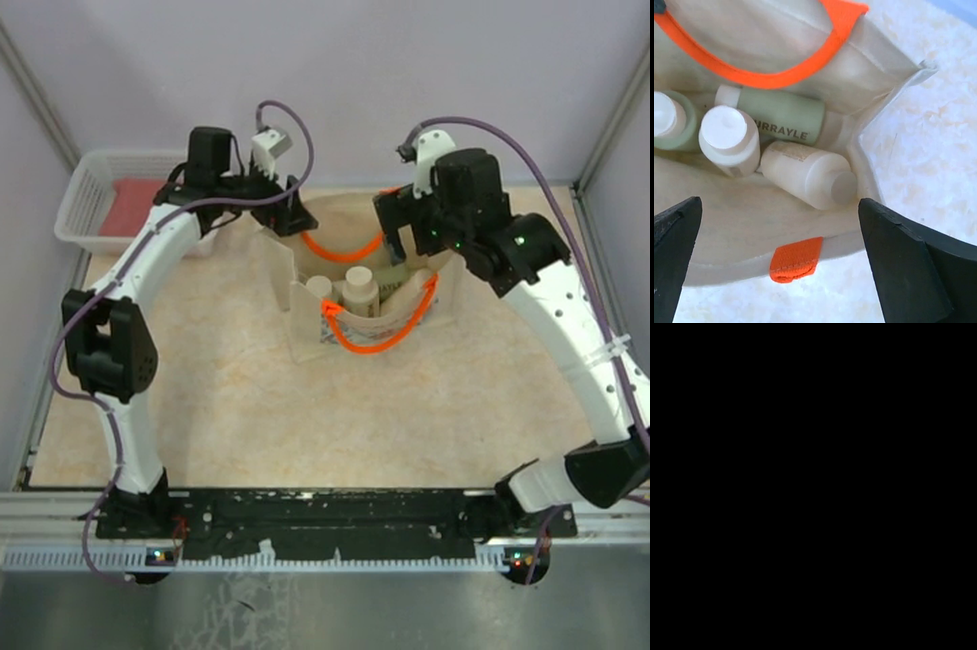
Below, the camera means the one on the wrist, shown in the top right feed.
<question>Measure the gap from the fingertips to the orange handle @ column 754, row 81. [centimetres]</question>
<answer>Something like 17.9 centimetres.</answer>
